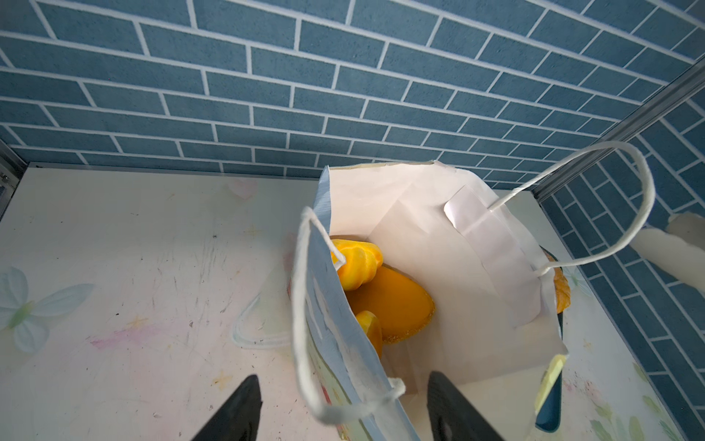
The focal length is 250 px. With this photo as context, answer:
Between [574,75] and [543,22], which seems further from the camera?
[574,75]

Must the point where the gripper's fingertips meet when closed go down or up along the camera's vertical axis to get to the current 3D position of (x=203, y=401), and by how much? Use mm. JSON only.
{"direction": "down", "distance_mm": 141}

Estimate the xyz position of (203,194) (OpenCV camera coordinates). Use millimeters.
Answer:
(-258, -79, 457)

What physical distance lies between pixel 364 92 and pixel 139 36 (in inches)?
11.46

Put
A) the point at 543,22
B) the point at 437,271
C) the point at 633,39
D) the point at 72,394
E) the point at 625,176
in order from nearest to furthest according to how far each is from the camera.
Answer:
the point at 437,271, the point at 72,394, the point at 543,22, the point at 633,39, the point at 625,176

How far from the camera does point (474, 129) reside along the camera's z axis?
0.513m

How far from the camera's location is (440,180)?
220 mm

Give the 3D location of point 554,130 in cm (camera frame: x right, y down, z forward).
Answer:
(47.9, -23.2, 56.1)

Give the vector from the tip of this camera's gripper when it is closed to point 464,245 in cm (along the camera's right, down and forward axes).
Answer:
(11.4, -4.6, 13.7)

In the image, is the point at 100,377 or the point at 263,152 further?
the point at 263,152

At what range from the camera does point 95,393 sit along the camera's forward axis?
0.973ft

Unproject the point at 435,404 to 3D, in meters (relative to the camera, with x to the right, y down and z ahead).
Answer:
(0.031, 0.052, 0.084)

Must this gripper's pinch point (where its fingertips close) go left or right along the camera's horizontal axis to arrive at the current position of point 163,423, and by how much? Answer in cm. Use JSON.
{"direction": "left", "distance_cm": 21.7}

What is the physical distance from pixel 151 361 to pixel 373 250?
31.9 cm

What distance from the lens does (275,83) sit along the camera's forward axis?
1.178ft

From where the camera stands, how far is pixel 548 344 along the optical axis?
172 millimetres

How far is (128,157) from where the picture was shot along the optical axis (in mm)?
418

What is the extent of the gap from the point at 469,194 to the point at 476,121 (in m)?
0.373

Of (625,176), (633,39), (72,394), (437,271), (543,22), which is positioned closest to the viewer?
(437,271)

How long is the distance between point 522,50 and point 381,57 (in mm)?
232

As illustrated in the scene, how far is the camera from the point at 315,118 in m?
0.420

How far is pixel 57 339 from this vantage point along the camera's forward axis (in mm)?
311

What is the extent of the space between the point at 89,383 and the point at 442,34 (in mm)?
623

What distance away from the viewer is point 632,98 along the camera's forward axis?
52.4 cm

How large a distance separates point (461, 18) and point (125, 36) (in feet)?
1.368

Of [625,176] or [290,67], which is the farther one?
[625,176]

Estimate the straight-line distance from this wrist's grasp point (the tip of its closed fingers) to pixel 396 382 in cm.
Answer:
3.3
